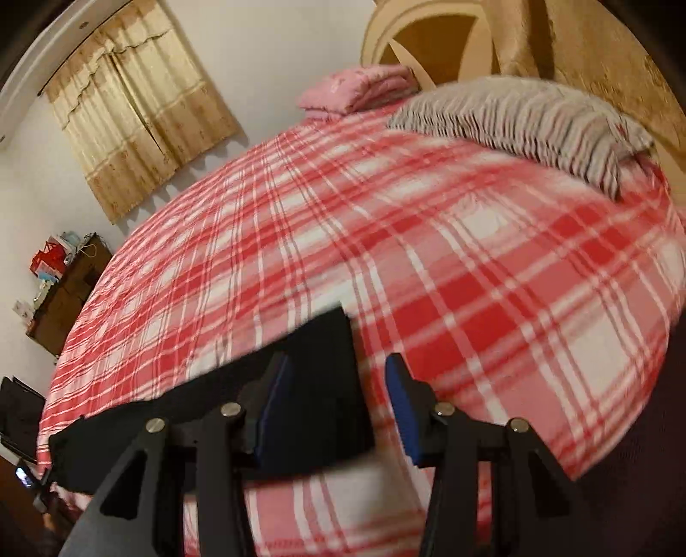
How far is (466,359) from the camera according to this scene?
134 millimetres

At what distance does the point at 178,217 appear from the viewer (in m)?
0.86

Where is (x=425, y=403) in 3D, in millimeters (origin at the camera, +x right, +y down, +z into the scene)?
(31, 38, 81)

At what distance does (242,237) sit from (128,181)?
87.59 inches

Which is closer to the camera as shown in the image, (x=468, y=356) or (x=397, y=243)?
(x=468, y=356)

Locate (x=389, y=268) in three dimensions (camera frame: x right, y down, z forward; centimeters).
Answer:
(4.9, -2.2, 23.0)

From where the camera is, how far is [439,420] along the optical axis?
0.237 ft

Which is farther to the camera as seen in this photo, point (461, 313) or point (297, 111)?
point (297, 111)

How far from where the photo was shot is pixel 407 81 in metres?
0.82

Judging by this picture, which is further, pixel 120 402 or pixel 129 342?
pixel 129 342

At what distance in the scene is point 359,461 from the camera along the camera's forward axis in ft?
0.40

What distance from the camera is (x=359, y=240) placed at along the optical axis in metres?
0.29

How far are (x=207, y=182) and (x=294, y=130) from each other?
0.48m

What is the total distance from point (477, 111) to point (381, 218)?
32.2cm

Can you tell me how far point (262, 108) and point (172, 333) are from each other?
210.8 centimetres

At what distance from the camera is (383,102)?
83.4cm

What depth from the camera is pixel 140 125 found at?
1.37 m
